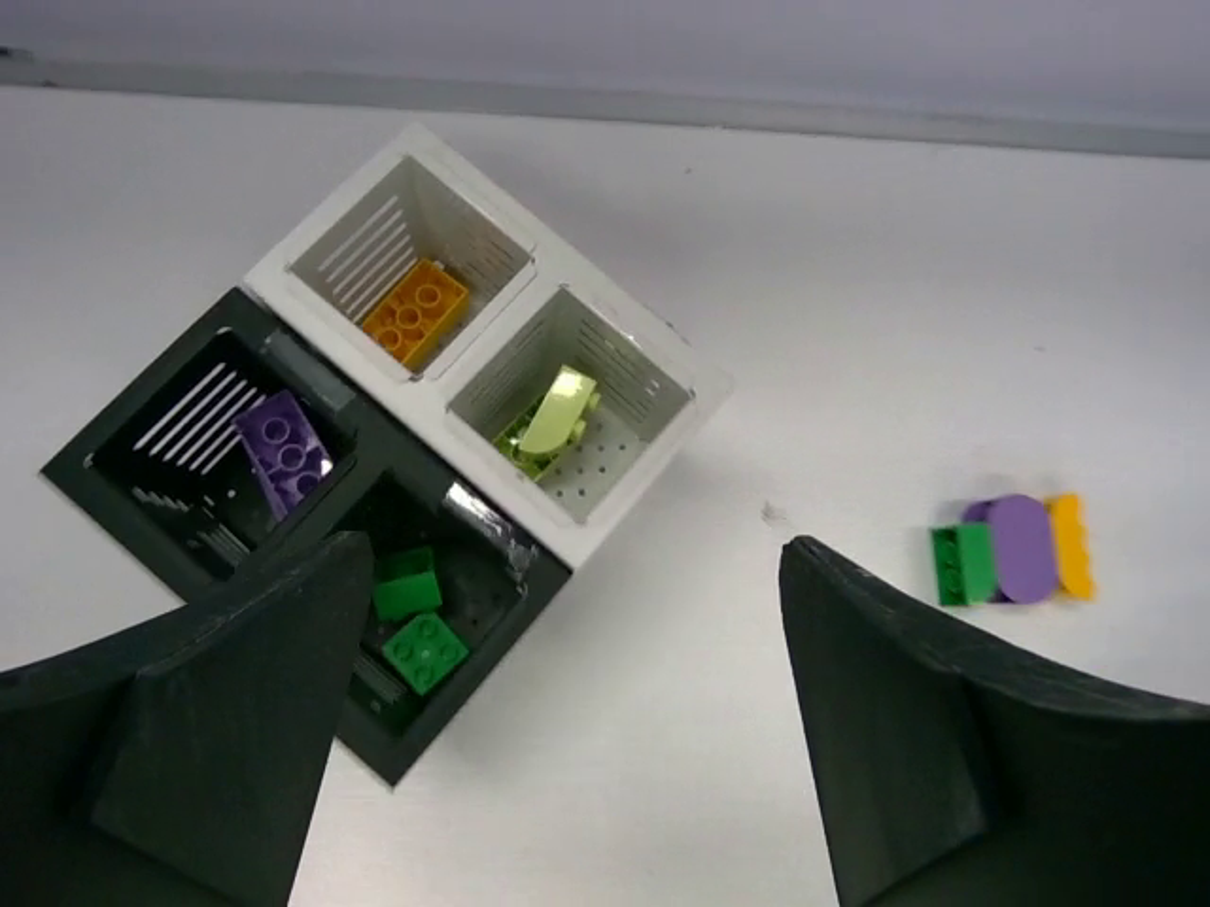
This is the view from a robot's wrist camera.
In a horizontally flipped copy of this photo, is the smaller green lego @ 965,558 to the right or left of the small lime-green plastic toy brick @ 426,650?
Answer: left
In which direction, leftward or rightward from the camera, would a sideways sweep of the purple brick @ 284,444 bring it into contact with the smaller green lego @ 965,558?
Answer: rightward
